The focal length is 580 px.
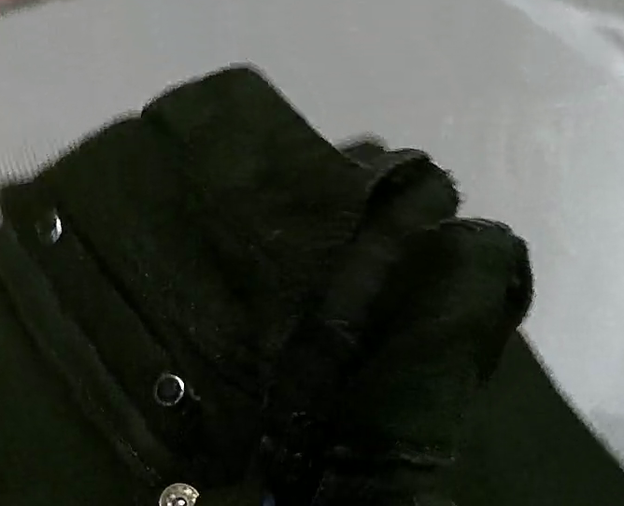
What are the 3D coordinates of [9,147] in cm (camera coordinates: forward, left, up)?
(27.3, 16.0, 5.8)

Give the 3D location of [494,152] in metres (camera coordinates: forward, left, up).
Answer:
(0.370, -0.122, 0.068)

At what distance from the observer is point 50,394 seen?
0.158 metres

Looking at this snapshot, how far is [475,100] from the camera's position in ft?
1.298

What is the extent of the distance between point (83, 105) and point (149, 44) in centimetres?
8.3

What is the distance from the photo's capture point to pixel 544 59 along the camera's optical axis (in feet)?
1.578

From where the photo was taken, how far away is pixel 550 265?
293 millimetres

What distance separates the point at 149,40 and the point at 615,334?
341 millimetres

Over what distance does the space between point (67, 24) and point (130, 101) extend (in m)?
0.122

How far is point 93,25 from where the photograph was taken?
1.232ft

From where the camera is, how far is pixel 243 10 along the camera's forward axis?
1.399 feet

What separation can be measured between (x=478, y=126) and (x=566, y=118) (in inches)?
3.53

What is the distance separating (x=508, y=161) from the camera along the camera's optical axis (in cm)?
36.3

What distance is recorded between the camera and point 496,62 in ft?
1.483

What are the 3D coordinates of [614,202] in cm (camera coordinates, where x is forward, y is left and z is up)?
(34.6, -20.0, 3.6)

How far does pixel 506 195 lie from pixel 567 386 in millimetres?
137

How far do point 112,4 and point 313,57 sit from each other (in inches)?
6.54

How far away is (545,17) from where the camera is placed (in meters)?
0.662
